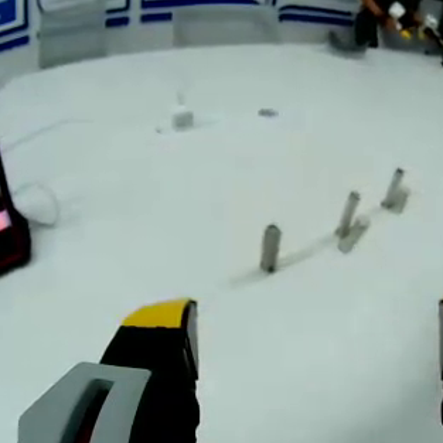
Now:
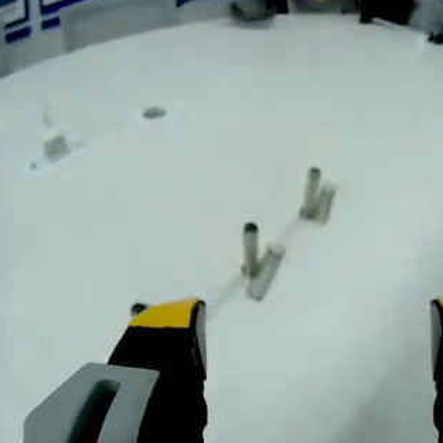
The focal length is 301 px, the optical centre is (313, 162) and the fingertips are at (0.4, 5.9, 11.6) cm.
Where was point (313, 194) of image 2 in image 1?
[394, 191]
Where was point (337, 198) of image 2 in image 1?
[411, 199]
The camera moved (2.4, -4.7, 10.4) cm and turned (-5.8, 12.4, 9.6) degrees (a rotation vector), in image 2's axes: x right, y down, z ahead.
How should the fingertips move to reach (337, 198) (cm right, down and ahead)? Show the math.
In image 1: (411, 199)
Lens distortion: small
With the camera's turn undone = (411, 199) rotated by (5.8, -12.4, -9.6) degrees = (345, 157)
Disparity in y = 157 - 198 = -41 px
Pixels from centre = 157 - 162 = -5 px
Depth = (focal length * move down - pixels from centre * move ahead) / disparity = (301 * (-4.7) - (-5) * 10.4) / (-41) = (-1414.7 - (-52)) / (-41) = -1362.7 / (-41) = 33.2 cm
Right of the camera = (x - centre x) * depth / focal length = (337 - 313) * 33.2 / 301 = 2.6 cm
Down from the camera = (y - centre y) * depth / focal length = (198 - 162) * 33.2 / 301 = 4.0 cm
Offset = (right, down, depth) - fingertips = (2.6, 4.0, 33.2) - (0.4, 5.9, 11.6) = (2.2, -1.9, 21.6) cm
Is that point where the fingertips would close? no
